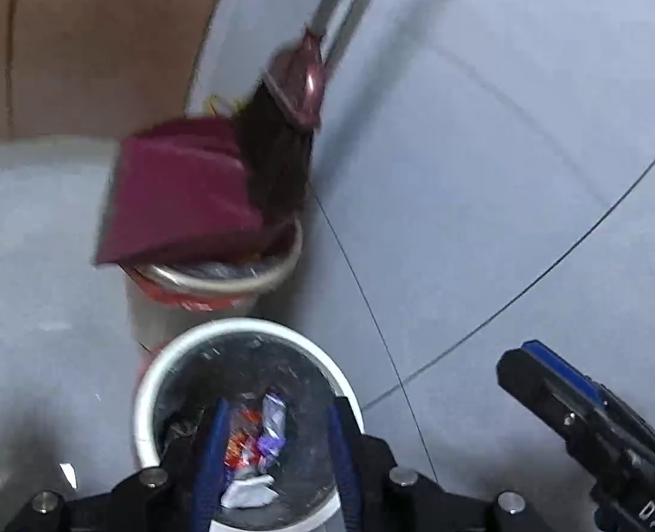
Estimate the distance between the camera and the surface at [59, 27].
Seen from the camera, the surface at [59, 27] lies at a depth of 19.8 inches.
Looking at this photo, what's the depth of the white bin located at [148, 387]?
The estimated depth of the white bin located at [148, 387] from the camera is 12.4 inches.
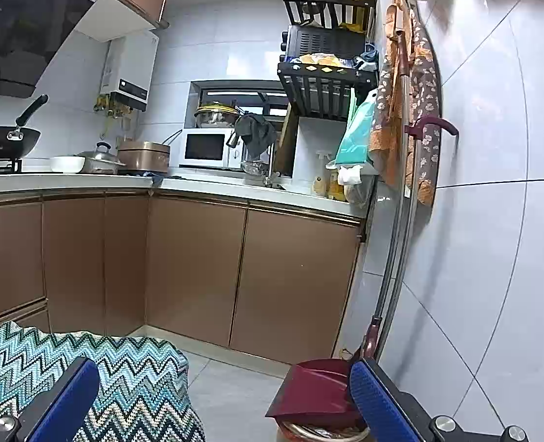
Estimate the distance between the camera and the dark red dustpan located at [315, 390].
Seen from the camera, the dark red dustpan located at [315, 390] lies at a depth of 28.8 inches.
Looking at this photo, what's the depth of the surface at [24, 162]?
The estimated depth of the surface at [24, 162] from the camera is 40.9 inches.
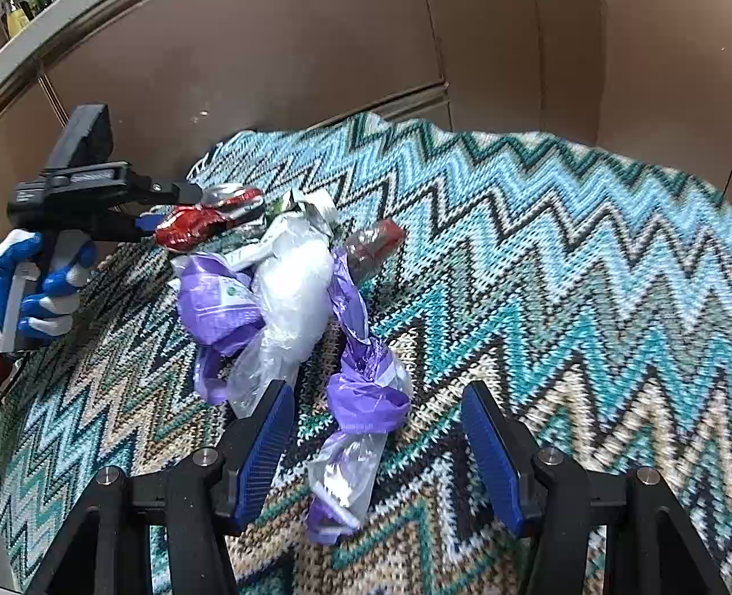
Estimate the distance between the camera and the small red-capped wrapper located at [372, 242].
Seen from the camera, the small red-capped wrapper located at [372, 242] lies at a depth of 6.7 inches.
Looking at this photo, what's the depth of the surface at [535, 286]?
The estimated depth of the surface at [535, 286] from the camera is 7.1 inches.
